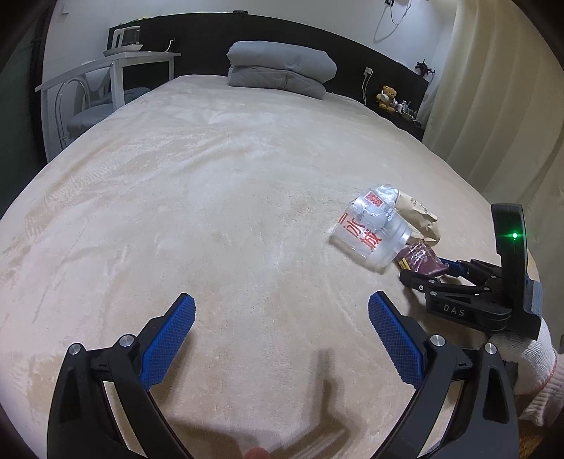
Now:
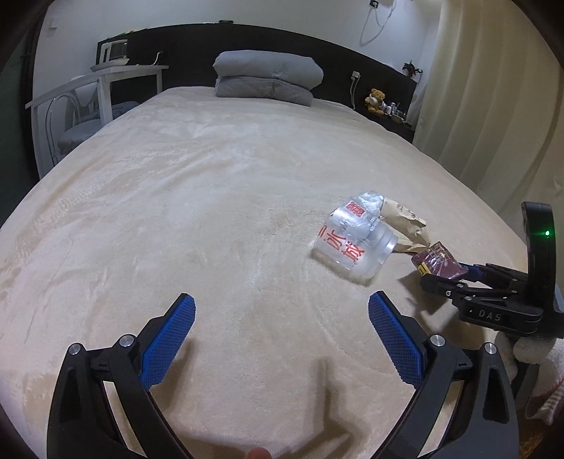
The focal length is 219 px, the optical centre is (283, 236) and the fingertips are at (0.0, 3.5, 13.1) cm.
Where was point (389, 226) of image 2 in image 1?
[403, 218]
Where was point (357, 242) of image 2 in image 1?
[376, 230]
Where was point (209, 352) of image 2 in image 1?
[235, 329]
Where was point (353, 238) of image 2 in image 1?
[371, 227]
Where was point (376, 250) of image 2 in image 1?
[392, 240]
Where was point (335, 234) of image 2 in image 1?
[355, 221]
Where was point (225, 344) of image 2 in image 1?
[250, 322]
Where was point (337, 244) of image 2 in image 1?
[356, 231]
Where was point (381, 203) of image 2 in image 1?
[396, 196]
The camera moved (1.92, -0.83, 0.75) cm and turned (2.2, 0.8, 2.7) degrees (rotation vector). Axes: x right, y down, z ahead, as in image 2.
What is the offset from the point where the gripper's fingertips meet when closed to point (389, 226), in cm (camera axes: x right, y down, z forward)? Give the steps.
Same point in image 1: (403, 218)
Lens distortion: too large to triangulate
Estimated depth ≈ 26.7 cm
Right of the camera ≈ 14.2 cm
Down from the camera ≈ -1.3 cm
Offset = (right, down, depth) - fingertips = (14.2, -1.3, 26.7) - (0.0, 3.5, 13.1) = (14.2, -4.8, 13.6) cm
Is that point where the fingertips would close? no
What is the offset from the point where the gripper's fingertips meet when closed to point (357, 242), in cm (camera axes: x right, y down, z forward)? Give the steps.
Same point in image 1: (376, 230)
Lens distortion: too large to triangulate
Estimated depth ≈ 20.7 cm
Right of the camera ≈ 7.4 cm
Down from the camera ≈ 0.6 cm
Offset = (right, down, depth) - fingertips = (7.4, 0.6, 20.7) - (0.0, 3.5, 13.1) = (7.4, -2.9, 7.6) cm
Is that point where the fingertips would close? no
